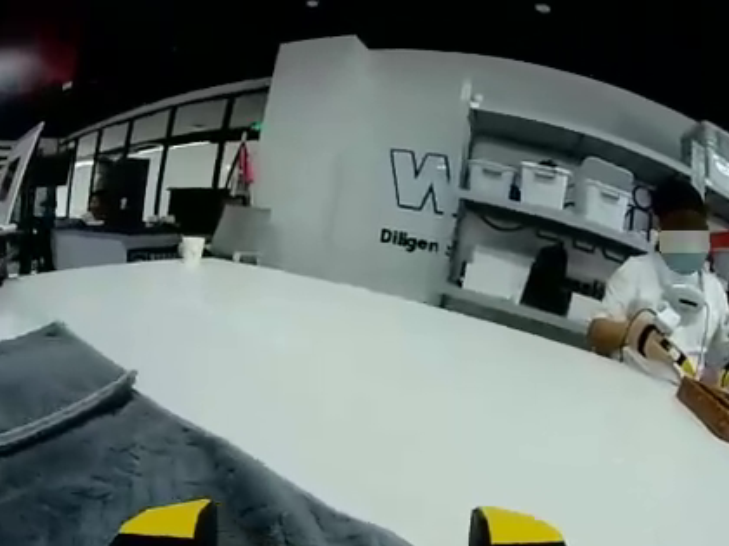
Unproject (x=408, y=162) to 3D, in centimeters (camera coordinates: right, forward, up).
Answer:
(35.0, 276.7, 87.3)

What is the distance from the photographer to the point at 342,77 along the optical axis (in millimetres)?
2723

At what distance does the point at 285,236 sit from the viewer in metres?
2.907

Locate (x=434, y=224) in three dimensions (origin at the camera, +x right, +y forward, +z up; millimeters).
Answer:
(527, 2725, 375)

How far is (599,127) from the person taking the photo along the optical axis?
2220 millimetres

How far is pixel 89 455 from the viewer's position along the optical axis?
16.9 centimetres

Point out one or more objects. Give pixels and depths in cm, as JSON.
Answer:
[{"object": "towel", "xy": [105, 500], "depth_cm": 13.8}, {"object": "bare table", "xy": [486, 413], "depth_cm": 38.0}]

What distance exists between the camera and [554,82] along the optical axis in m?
2.325

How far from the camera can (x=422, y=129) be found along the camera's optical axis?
2.717 meters

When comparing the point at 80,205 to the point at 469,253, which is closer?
the point at 469,253

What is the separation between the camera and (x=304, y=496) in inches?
7.52

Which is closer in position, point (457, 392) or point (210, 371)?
point (210, 371)

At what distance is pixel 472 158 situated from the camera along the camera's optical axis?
2.532 metres

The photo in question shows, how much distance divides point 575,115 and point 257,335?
284.8 cm

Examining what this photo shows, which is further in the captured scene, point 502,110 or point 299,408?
point 502,110

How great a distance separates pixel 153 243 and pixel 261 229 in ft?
2.648

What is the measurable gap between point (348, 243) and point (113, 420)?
2.734 m

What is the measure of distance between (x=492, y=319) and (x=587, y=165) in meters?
1.243
